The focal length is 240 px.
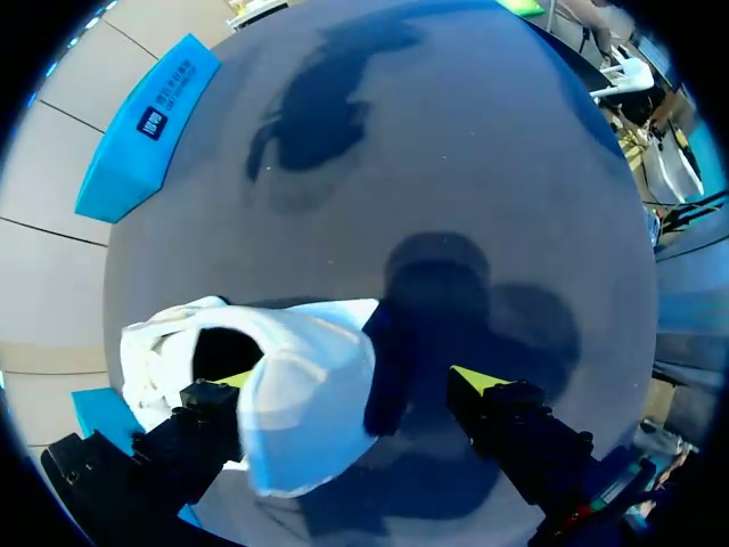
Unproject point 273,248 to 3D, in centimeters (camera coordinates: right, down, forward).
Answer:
(-7.4, -2.5, 19.2)

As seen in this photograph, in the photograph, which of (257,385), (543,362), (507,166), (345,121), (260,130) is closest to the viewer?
(257,385)

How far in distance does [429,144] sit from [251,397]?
203 mm

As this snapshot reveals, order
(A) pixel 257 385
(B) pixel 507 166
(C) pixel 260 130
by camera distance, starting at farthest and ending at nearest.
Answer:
(C) pixel 260 130
(B) pixel 507 166
(A) pixel 257 385

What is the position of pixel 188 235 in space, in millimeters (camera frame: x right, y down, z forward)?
(-206, -52, 228)

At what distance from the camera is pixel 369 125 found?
0.186m

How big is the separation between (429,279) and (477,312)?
4.0 cm

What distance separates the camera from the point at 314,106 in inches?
8.09

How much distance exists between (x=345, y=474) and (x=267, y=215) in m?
0.237

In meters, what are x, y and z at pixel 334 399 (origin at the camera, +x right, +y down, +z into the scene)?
(-0.009, 0.039, 0.072)

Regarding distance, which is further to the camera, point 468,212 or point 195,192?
point 195,192

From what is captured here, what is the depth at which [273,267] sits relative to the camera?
0.623ft

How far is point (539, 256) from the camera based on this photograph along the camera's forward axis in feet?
0.462

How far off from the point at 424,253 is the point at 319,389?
4.75 inches

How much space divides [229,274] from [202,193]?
125mm

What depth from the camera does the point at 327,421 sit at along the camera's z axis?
6.7 cm

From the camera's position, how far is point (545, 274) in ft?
0.454

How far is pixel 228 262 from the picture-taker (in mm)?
204

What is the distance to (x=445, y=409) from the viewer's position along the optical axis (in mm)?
145

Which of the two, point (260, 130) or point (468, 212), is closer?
point (468, 212)

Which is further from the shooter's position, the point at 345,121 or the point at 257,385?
the point at 345,121

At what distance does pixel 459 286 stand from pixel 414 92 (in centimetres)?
19.0

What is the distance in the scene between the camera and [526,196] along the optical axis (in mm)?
147
